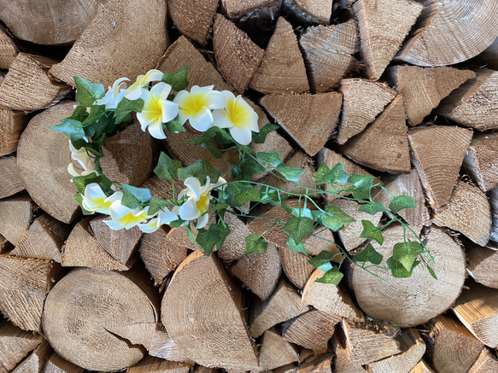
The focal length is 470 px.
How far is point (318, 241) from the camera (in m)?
0.715
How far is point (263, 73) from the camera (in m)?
0.651
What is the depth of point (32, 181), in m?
0.699
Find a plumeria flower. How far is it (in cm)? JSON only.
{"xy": [156, 109], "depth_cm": 54.0}
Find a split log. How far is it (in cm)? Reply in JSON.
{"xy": [48, 164], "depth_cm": 68.6}
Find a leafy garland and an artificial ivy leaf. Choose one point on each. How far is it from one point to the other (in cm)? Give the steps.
Leafy garland: pixel (209, 183), depth ≈ 56.3 cm
Artificial ivy leaf: pixel (335, 218), depth ≈ 59.2 cm
Difference across the image ≈ 16.2 cm
Depth difference = 59.2 - 56.3 = 2.9 cm
Distance = sqrt(difference across the image^2 + depth difference^2) = sqrt(16.2^2 + 2.9^2) = 16.5 cm
